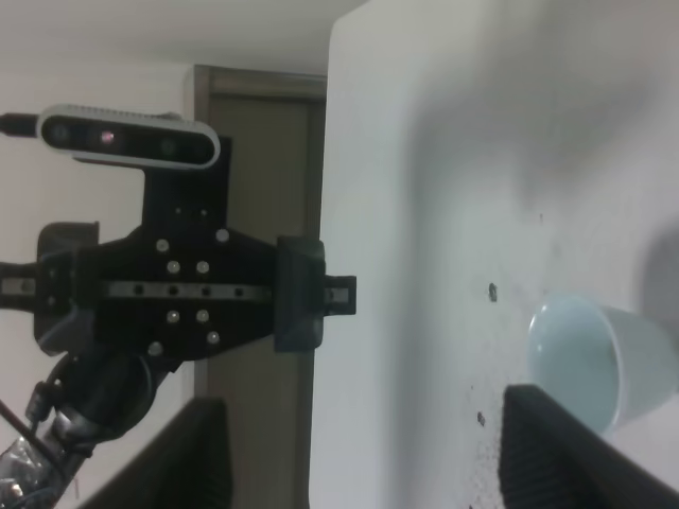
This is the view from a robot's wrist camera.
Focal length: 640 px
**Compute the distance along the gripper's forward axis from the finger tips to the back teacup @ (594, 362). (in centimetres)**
About 11.7 centimetres.

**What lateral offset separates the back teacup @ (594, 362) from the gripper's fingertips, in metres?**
0.100 metres to the right.

